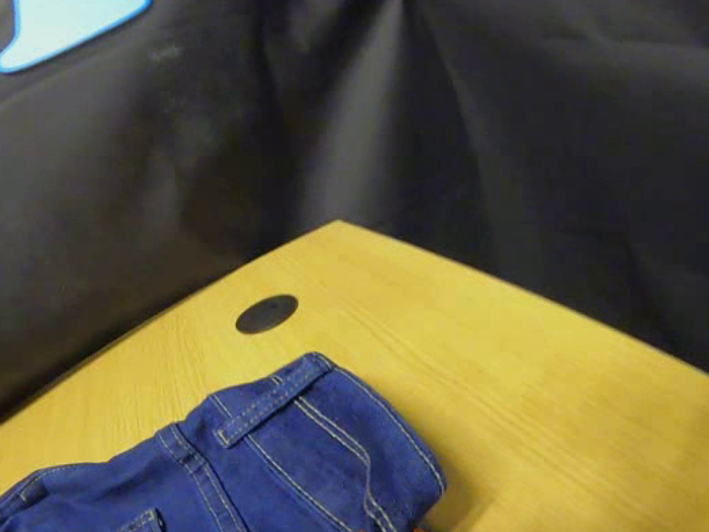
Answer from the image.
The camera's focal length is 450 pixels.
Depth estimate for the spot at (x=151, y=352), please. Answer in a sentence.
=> The range from the camera to the spot at (x=151, y=352) is 37.4 centimeters.
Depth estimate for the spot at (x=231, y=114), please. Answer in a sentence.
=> The range from the camera to the spot at (x=231, y=114) is 43.8 centimeters.
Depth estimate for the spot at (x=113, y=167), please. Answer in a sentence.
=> The range from the camera to the spot at (x=113, y=167) is 37.1 centimeters.
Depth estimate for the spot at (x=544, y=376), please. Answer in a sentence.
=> The range from the camera to the spot at (x=544, y=376) is 23.0 centimeters.
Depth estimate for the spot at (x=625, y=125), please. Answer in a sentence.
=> The range from the camera to the spot at (x=625, y=125) is 46.2 centimeters.
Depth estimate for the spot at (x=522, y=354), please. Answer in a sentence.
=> The range from the camera to the spot at (x=522, y=354) is 25.2 centimeters.
